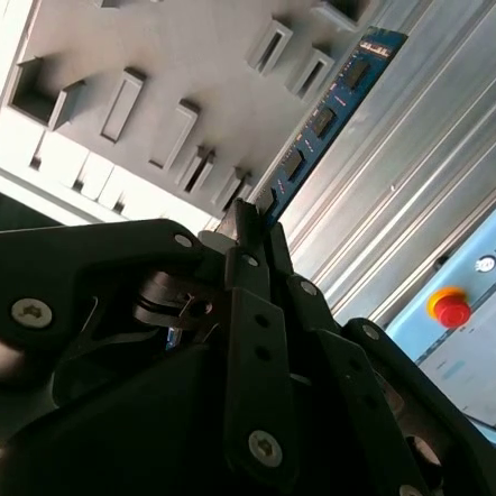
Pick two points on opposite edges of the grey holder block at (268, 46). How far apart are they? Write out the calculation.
Physical span ≈ 3.7 cm
Edges: (254, 68), (283, 25)
Apparent span = √((283 - 254)² + (68 - 25)²) = 52 px
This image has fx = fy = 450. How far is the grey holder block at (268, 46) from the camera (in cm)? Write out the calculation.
Depth = focal length · physical span / apparent span = 450 · 3.7 / 52 = 32.0 cm
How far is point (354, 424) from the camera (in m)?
0.080
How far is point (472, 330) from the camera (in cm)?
42.9
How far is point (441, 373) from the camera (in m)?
0.455
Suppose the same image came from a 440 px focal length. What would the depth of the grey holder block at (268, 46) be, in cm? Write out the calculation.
Depth = focal length · physical span / apparent span = 440 · 3.7 / 52 = 31.3 cm
